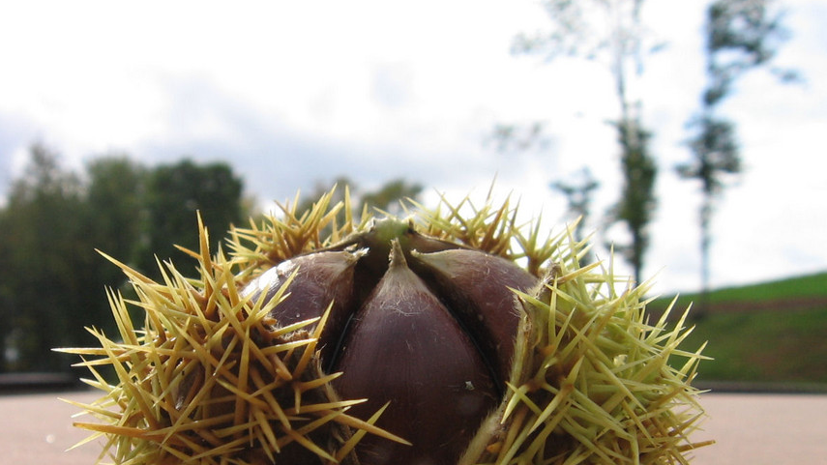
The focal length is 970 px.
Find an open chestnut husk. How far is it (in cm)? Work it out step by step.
Location: (393, 421)
Edges: (83, 421), (697, 421)
Size in the image = 697 - 83 = 614 px
Physical size ≈ 7.5 cm
Distance = focal length · physical size / size in the image = 970 · 7.5 / 614 = 11.8 cm
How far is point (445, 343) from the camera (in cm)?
11.9
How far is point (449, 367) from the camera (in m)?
0.12
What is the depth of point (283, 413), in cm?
11.6
